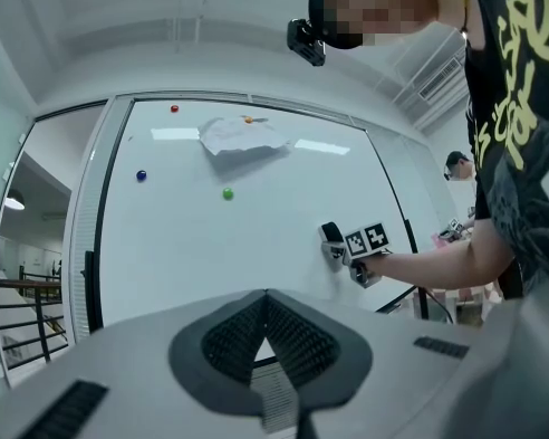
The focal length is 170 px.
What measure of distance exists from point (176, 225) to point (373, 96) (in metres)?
3.429

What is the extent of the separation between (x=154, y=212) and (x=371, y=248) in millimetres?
554

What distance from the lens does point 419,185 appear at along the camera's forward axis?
1.861m

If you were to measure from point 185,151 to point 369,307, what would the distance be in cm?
76.8

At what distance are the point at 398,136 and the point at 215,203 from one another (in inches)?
116.49

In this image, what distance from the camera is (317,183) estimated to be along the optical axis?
0.567 metres

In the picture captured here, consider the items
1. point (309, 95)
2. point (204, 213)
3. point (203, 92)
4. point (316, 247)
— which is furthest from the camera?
point (309, 95)

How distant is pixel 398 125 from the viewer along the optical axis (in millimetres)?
2234

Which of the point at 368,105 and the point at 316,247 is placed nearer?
the point at 316,247

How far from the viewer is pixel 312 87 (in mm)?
1637

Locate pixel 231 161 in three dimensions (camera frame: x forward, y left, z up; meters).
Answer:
(0.477, 0.128, 0.174)

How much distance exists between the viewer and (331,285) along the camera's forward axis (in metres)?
0.469

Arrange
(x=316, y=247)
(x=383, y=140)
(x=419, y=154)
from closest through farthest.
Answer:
(x=316, y=247) < (x=383, y=140) < (x=419, y=154)

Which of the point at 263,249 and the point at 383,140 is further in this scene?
the point at 383,140

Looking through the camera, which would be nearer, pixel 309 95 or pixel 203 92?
pixel 203 92

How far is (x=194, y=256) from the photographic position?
370 mm

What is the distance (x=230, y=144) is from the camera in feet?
1.525

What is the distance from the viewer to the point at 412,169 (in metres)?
1.931

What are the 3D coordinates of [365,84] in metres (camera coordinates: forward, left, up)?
(2.250, -1.627, 2.334)

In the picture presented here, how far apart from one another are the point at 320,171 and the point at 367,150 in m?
0.402

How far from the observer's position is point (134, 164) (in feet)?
1.233

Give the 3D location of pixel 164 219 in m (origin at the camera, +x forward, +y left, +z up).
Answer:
(0.369, 0.270, -0.002)

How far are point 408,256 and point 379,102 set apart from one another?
10.593ft
